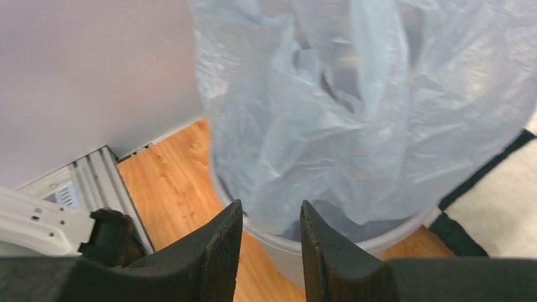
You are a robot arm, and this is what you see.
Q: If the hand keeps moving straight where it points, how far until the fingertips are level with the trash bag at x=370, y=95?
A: 2.6 inches
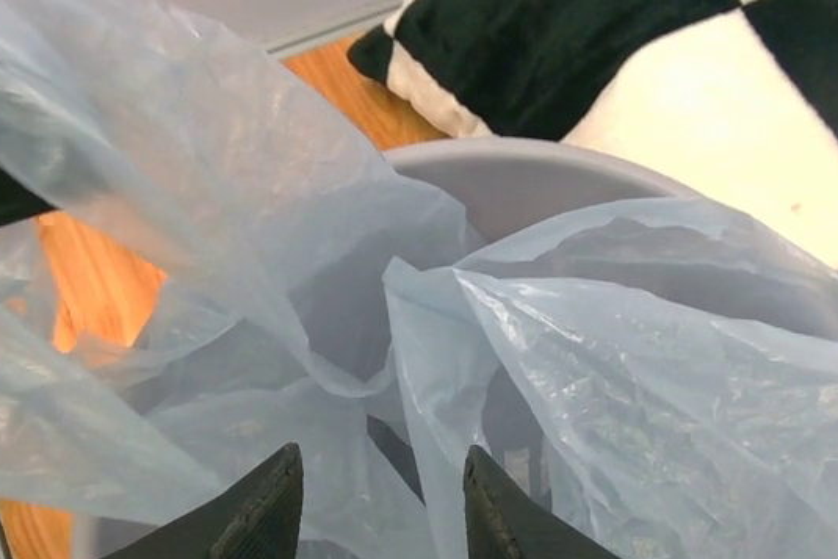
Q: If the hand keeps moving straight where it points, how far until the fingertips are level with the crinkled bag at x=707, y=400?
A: 0.2 inches
